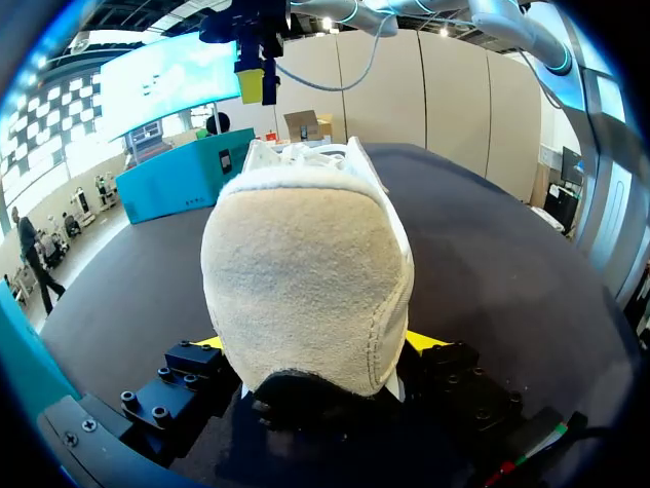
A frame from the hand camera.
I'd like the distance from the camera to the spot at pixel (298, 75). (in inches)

The depth is 69.0 in.

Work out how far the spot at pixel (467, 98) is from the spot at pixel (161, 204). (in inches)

Straight line: 99.9 in.

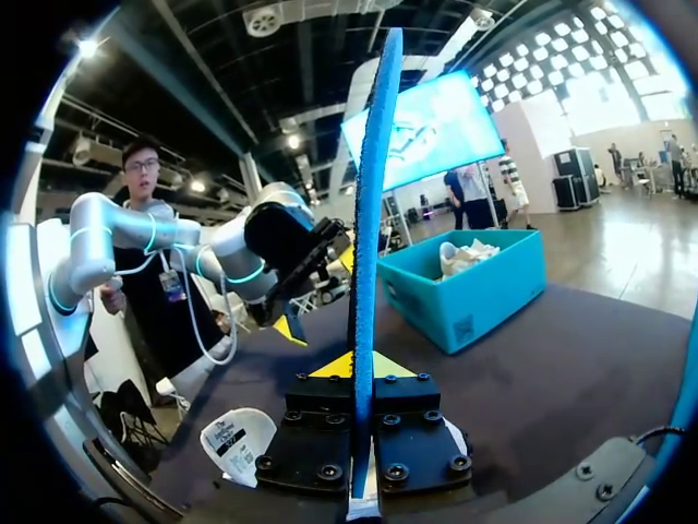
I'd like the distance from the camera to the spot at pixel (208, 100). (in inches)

The depth is 116.8 in.

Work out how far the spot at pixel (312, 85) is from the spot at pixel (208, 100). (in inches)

Straight line: 91.4 in.

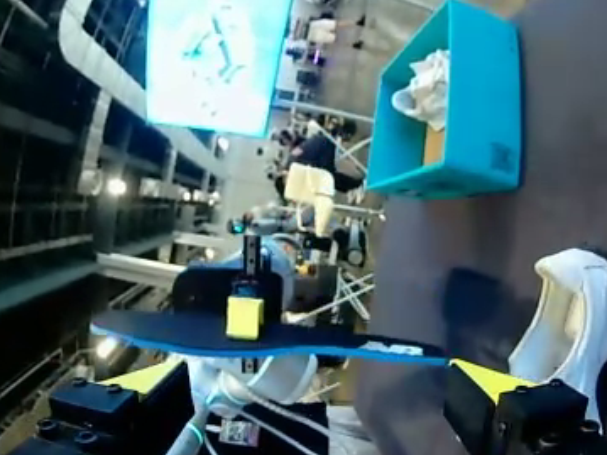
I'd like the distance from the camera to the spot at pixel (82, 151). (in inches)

The depth is 191.7 in.

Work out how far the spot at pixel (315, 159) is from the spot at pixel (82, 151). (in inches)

Straight line: 151.7 in.

